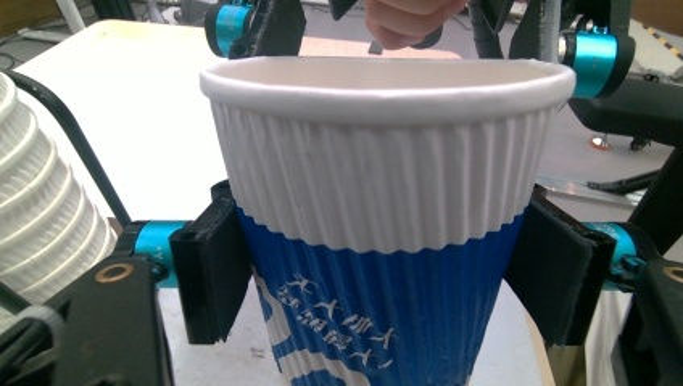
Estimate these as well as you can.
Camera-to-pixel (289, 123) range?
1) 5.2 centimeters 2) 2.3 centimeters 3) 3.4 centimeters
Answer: 1)
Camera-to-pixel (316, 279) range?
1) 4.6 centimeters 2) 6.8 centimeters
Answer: 2)
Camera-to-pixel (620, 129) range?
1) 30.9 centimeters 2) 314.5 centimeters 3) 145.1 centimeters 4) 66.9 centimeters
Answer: 1)
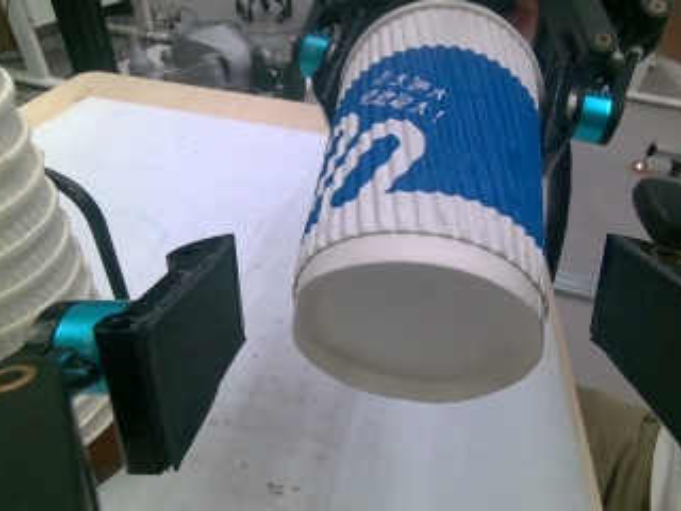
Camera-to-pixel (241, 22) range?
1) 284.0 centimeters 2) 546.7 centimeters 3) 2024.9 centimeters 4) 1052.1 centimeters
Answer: 1)
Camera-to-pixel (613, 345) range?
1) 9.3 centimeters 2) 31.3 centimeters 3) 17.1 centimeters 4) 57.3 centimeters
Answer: 1)
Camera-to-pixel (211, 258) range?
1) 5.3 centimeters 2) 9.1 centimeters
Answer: 2)
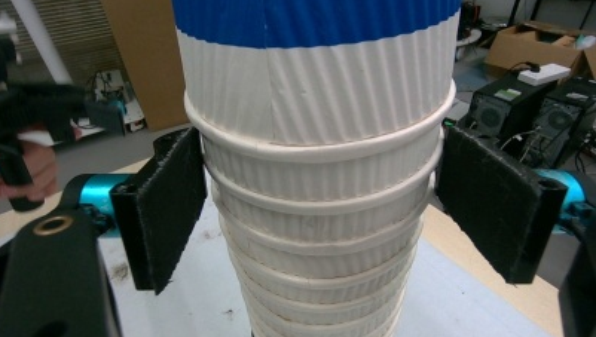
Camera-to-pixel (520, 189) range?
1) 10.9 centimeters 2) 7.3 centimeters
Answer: 2)
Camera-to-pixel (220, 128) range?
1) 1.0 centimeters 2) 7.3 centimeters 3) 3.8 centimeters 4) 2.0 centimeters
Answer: 2)
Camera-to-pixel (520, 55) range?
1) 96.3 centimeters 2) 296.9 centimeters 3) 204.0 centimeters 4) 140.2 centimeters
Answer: 3)
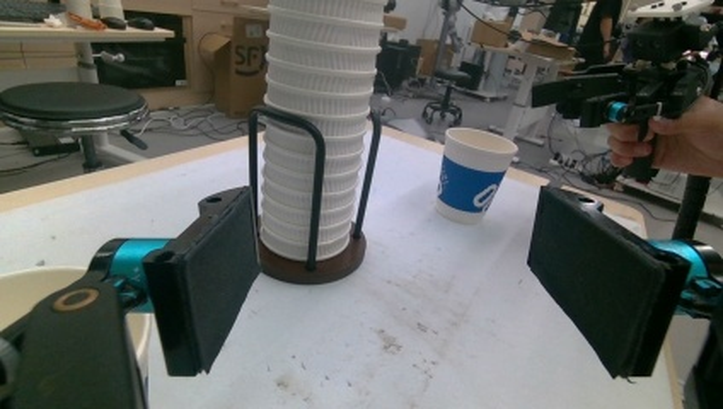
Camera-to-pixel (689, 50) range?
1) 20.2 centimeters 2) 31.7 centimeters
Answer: 2)
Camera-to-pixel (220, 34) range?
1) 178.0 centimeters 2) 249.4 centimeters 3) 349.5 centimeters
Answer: 2)
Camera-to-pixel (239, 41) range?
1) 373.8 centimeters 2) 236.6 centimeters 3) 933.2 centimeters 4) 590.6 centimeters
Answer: 2)
